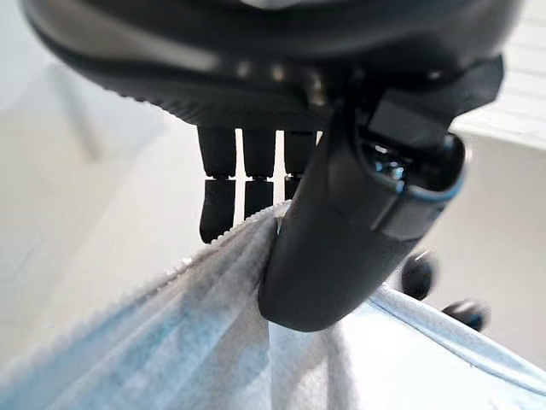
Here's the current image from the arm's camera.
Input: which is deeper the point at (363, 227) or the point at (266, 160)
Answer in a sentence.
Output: From the camera's viewpoint, the farther of the point at (363, 227) and the point at (266, 160) is the point at (266, 160).
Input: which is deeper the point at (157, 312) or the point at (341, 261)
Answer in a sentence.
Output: From the camera's viewpoint, the farther of the point at (157, 312) and the point at (341, 261) is the point at (157, 312).
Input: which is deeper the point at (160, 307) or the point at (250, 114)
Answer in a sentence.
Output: From the camera's viewpoint, the farther of the point at (160, 307) and the point at (250, 114) is the point at (160, 307).
